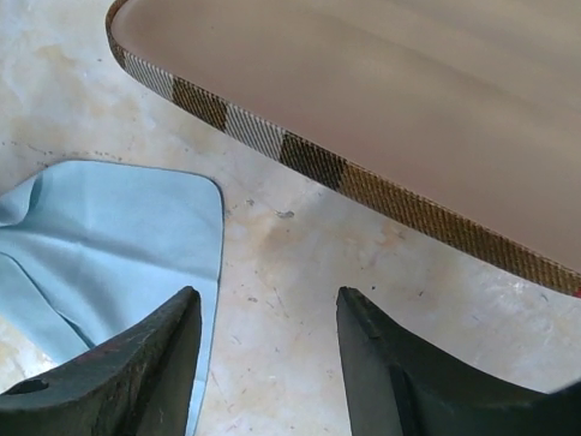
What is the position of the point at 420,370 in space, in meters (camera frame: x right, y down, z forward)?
(0.023, 0.027, 0.081)

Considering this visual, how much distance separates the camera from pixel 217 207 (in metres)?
0.183

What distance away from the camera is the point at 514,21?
142 mm

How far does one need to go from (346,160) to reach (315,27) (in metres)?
0.068

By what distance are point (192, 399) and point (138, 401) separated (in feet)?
0.447

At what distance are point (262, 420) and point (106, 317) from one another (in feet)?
0.275

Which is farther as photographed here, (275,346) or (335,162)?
(275,346)

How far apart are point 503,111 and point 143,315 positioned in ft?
0.529

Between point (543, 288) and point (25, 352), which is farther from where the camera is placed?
point (25, 352)

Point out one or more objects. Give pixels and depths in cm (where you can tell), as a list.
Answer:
- open brown-striped case (379,97)
- cloth (105,242): 20.3 cm

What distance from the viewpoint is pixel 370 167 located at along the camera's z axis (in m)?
0.110

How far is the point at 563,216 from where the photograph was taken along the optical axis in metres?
0.118

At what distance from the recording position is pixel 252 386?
0.637 ft

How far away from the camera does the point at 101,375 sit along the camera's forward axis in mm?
78

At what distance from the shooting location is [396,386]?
0.078 metres

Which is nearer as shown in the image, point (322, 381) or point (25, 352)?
point (322, 381)

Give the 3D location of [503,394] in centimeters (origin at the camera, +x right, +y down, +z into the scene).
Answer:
(3.1, 2.5, 6.7)

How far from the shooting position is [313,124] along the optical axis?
12.0 cm
